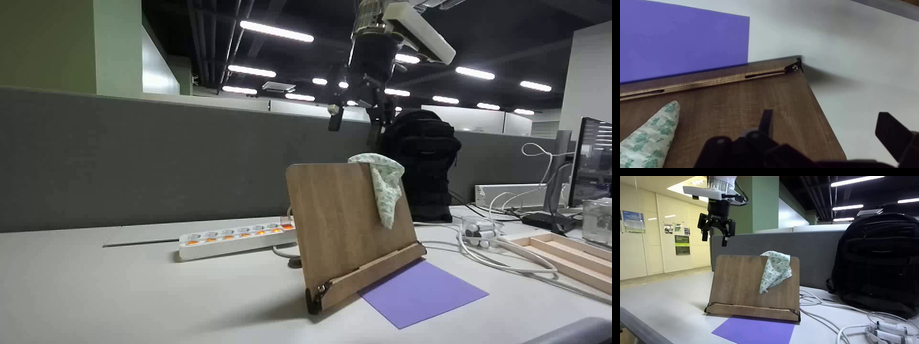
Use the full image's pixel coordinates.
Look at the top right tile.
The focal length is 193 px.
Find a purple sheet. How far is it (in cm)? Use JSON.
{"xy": [686, 39], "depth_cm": 38.9}
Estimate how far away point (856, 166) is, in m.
0.09
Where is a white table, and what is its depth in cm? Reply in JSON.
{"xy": [857, 71], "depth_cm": 50.0}
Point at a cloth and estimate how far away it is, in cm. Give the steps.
Pixel: (648, 149)
Edges: (627, 137), (667, 152)
Span in the image = √((667 - 627)² + (152 - 137)²) = 43 px
True span ≈ 6.0 cm
Distance = focal length · true span / span in the image = 193 · 6.0 / 43 = 26.9 cm
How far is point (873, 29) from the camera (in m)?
0.47
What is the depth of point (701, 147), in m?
0.29
